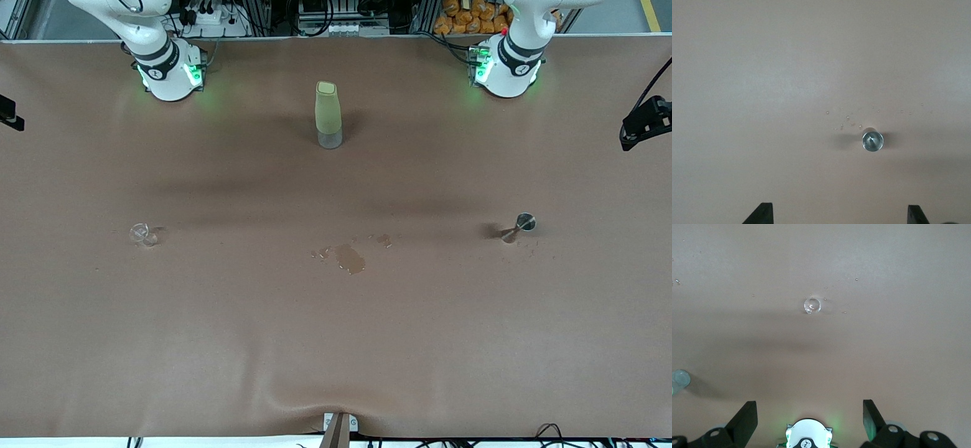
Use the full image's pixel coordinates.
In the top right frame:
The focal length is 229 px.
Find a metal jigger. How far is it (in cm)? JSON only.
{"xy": [872, 141], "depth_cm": 59.2}
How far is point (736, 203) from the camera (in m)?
0.66
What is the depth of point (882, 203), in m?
0.65
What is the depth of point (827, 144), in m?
0.63
